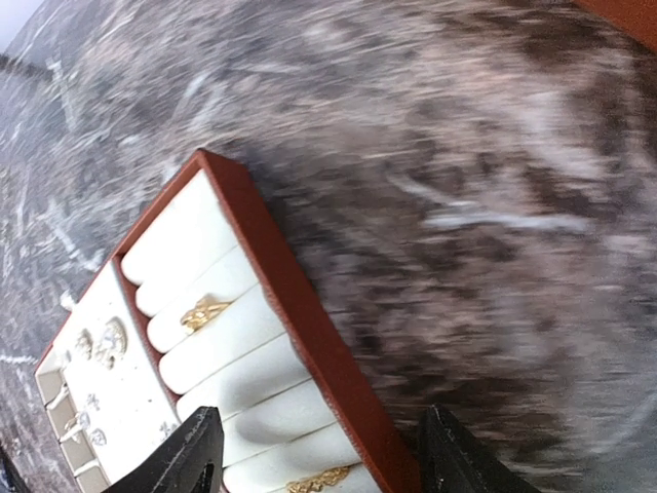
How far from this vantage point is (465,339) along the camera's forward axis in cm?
9.3

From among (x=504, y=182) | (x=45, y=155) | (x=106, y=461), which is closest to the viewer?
(x=504, y=182)

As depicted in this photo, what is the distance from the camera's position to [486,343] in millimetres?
90

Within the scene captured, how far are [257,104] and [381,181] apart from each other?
0.060 metres

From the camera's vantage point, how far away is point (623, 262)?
0.241ft

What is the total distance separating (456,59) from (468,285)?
0.071m

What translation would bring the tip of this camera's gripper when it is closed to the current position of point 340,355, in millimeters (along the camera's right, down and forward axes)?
(6, -19, 9)

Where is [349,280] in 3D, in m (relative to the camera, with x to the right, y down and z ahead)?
(0.009, 0.010, 0.109)

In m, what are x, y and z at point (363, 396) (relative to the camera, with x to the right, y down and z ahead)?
(0.013, 0.045, 0.098)

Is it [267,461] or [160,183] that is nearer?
[267,461]

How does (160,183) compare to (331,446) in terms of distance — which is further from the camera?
(160,183)

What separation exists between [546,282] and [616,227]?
0.027 m

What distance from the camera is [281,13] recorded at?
4.96 inches

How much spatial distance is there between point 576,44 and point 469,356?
10.4cm

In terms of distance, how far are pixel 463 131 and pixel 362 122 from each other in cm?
3.3

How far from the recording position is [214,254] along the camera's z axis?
109 mm

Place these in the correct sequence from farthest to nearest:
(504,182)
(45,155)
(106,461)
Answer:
(45,155)
(106,461)
(504,182)

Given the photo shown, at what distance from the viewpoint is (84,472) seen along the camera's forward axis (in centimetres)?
14.8

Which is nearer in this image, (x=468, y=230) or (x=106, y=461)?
(x=468, y=230)

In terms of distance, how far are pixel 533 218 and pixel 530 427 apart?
0.062 metres

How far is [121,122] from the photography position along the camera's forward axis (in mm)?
170

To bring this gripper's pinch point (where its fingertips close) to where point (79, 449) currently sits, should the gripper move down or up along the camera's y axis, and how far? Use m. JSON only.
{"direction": "down", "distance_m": 0.068}

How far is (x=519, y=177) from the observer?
8.8 centimetres

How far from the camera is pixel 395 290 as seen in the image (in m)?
0.103

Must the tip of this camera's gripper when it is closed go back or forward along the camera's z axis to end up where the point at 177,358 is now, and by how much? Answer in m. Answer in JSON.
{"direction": "forward", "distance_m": 0.018}

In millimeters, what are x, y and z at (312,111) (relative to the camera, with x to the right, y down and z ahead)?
(-2, -48, 117)

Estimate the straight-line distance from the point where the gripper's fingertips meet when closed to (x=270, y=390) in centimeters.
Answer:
1.8
